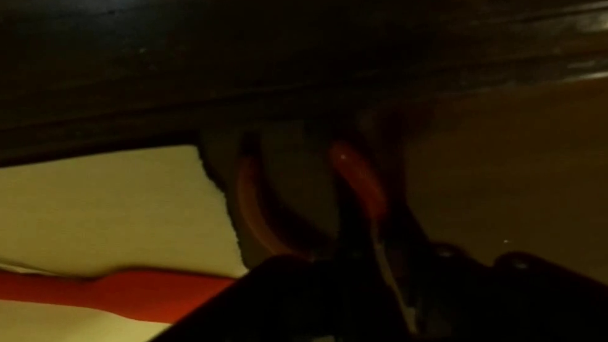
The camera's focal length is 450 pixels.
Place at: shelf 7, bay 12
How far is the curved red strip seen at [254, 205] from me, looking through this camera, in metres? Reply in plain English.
The distance from the camera to the curved red strip seen at [254, 205] comes out to 0.156 meters.
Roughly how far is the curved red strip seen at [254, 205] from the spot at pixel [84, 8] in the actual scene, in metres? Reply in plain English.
The curved red strip seen at [254, 205] and the spot at pixel [84, 8] are 0.077 meters apart.
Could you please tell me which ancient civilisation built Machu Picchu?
Machu Picchu was built by the Inca civilisation in the 15th century.
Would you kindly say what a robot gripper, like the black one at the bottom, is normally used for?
It is normally used for grasping and moving objects.
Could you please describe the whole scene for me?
The scene is poorly lit, with a dark brown ledge or border across the top and a brown surface on the right. On the left is a cream-coloured sheet with a rough edge and a long red object lying over it. Near the middle are a curved red piece and a rounded red piece, partly hidden by dark shapes at the bottom.
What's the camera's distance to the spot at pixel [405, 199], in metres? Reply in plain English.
The distance from the camera to the spot at pixel [405, 199] is 0.173 meters.
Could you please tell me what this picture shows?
It is a dim, blurry close-up of several red objects and a pale sheet near a dark brown edge, with a black gripper in the foreground.
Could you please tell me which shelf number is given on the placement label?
The label gives shelf 7.
